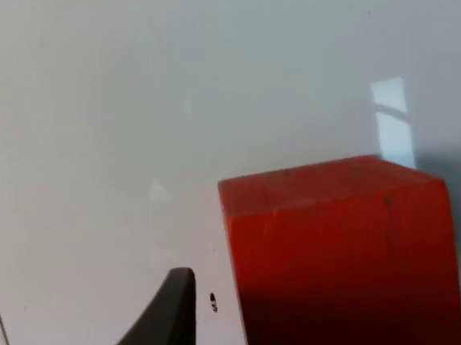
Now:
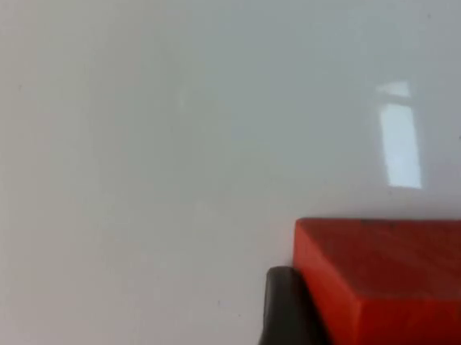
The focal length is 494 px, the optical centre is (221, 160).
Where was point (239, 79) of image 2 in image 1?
[225, 69]
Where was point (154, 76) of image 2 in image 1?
[156, 68]
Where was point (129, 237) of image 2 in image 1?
[141, 199]
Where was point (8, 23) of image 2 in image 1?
[40, 30]
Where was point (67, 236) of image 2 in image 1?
[91, 199]
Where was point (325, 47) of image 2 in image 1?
[293, 41]
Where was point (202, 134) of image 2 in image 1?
[197, 114]
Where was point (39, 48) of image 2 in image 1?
[65, 49]
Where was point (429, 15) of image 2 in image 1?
[375, 13]
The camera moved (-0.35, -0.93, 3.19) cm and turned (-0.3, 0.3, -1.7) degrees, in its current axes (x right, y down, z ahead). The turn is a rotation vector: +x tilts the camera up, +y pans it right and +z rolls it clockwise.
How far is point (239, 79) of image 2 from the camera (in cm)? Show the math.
In image 1: (225, 69)
Lens distortion: small
Without the rotation = (225, 69) rotated by (0.3, -0.3, 1.7) degrees = (225, 66)
Shift in x = 225 - 239 = -14 px
Pixels from centre = 225 - 221 = 4 px
Depth = (focal length * move right - pixels from centre * move ahead) / shift = (494 * (-0.35) - 4 * 3.19) / (-14) = (-172.9 - 12.76) / (-14) = -185.66 / (-14) = 13.3 cm
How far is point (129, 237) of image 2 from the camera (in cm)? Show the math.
In image 1: (141, 199)
Lens distortion: small
Without the rotation = (141, 199) rotated by (0.3, -0.3, 1.7) degrees = (137, 194)
Shift in y = 194 - 237 = -43 px
Pixels from centre = 194 - 160 = 34 px
Depth = (focal length * move down - pixels from centre * move ahead) / shift = (494 * (-0.93) - 34 * 3.19) / (-43) = (-459.42 - 108.46) / (-43) = -567.88 / (-43) = 13.2 cm
